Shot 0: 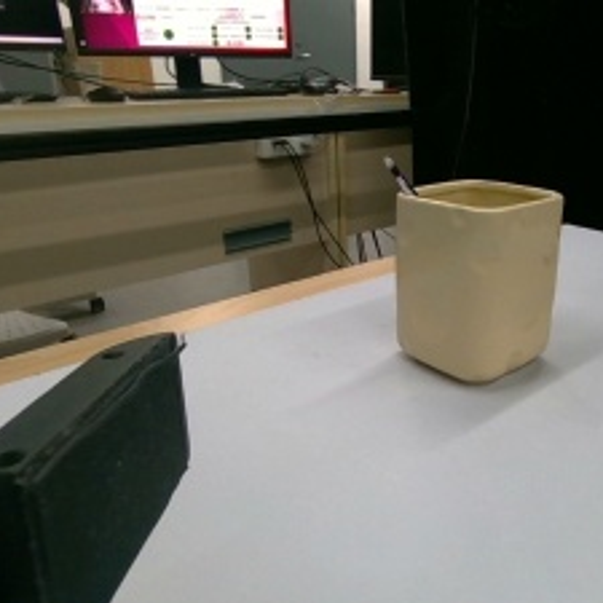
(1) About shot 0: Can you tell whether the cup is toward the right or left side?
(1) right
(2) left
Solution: 1
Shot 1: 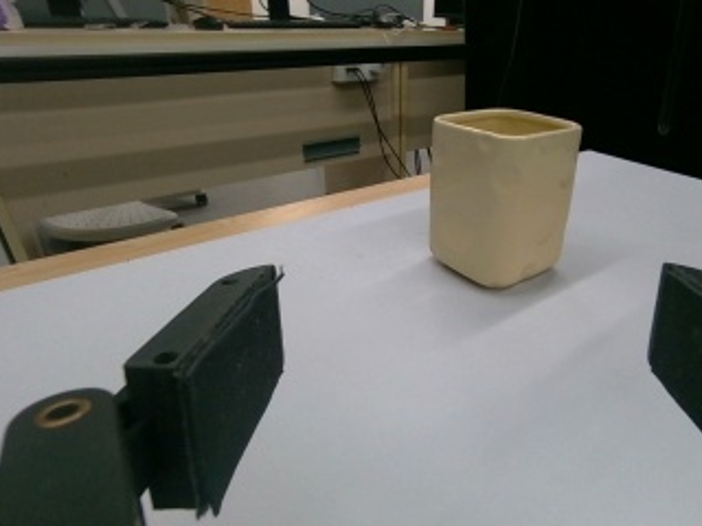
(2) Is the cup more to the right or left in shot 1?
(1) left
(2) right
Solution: 2
